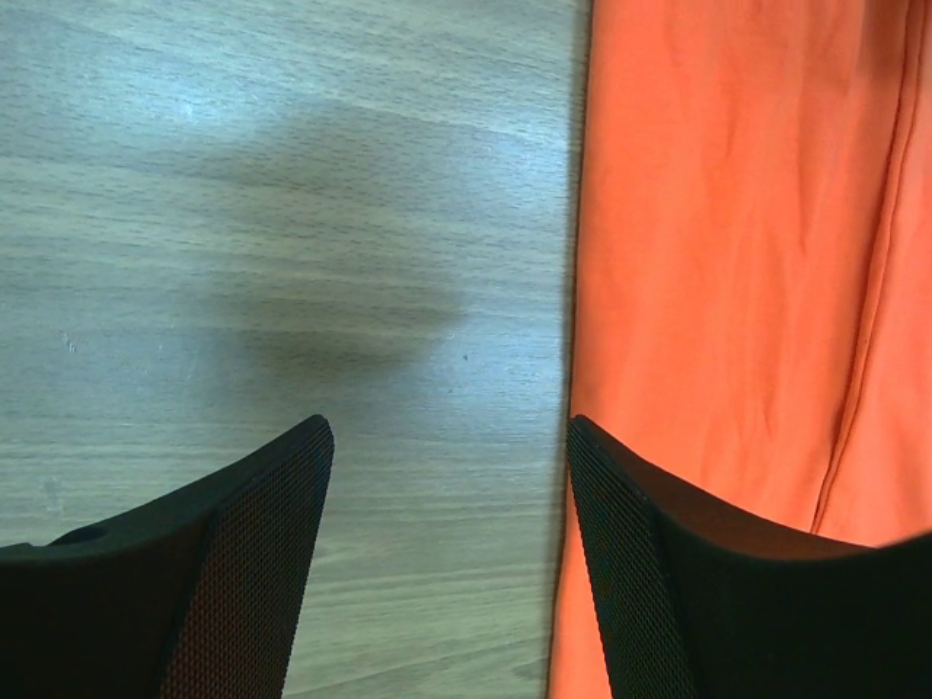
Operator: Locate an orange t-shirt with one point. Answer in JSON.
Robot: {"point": [728, 219]}
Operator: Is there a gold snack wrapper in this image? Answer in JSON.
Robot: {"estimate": false}
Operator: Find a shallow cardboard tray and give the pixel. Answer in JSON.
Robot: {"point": null}
